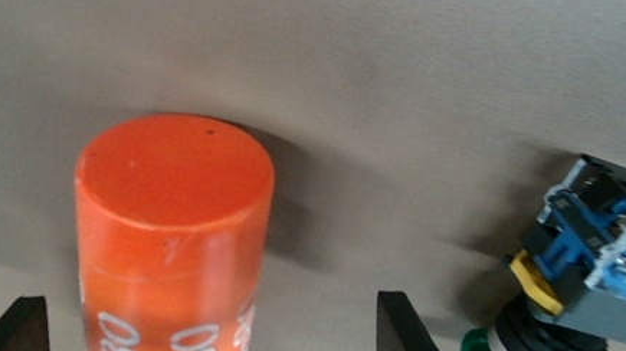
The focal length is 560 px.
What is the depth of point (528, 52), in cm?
14.1
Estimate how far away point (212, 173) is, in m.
0.13
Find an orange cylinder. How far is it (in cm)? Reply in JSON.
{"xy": [174, 189], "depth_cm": 12.5}
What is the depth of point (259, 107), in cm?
14.9
